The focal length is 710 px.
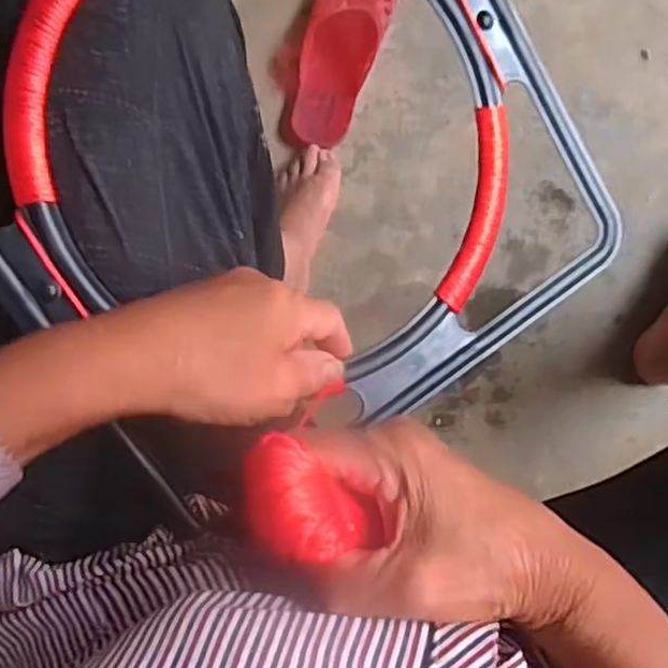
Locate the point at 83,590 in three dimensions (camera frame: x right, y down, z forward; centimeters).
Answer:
(-12.0, 12.3, 33.2)

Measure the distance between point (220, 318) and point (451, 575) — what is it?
140mm

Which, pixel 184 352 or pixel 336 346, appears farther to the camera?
pixel 336 346

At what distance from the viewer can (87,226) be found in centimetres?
34.9

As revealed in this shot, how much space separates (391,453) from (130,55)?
232 mm

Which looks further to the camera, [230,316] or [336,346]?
[336,346]

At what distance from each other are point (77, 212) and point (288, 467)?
0.572 feet

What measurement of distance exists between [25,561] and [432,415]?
1.635ft

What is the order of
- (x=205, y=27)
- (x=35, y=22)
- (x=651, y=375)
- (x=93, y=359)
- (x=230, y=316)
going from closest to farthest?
1. (x=93, y=359)
2. (x=230, y=316)
3. (x=35, y=22)
4. (x=205, y=27)
5. (x=651, y=375)

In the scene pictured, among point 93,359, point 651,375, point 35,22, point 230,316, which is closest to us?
point 93,359

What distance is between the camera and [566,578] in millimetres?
282

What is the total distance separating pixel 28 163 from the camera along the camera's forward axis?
0.343 m

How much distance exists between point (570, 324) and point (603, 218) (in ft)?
1.176

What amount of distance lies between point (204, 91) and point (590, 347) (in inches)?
21.40

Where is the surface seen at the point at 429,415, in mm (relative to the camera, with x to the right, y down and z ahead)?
(103, 90, 772)

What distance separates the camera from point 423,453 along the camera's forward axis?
286mm

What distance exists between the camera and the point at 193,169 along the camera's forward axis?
378mm

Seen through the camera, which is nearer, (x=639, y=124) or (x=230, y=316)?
(x=230, y=316)

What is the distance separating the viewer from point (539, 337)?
0.784 meters

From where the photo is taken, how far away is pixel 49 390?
10.65 inches

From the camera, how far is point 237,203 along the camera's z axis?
41.5cm

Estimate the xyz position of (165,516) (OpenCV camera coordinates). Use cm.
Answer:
(-8.9, 9.7, 36.8)

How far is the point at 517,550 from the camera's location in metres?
0.278
